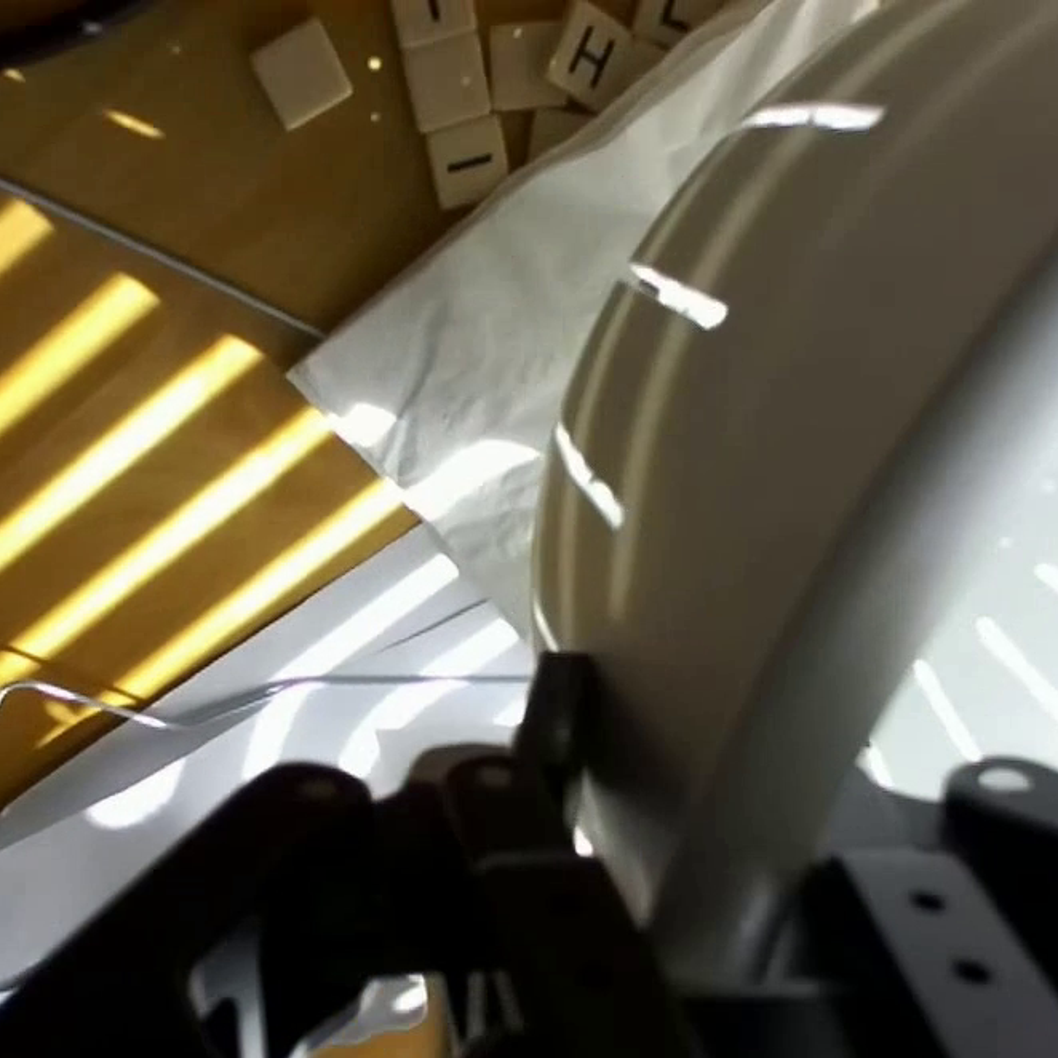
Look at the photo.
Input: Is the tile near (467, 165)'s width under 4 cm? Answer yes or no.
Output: yes
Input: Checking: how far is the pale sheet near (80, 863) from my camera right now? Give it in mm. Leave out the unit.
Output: 362
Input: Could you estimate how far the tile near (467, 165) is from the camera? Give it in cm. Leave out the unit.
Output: 28.6
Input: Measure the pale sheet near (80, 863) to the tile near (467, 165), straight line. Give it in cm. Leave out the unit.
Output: 23.3
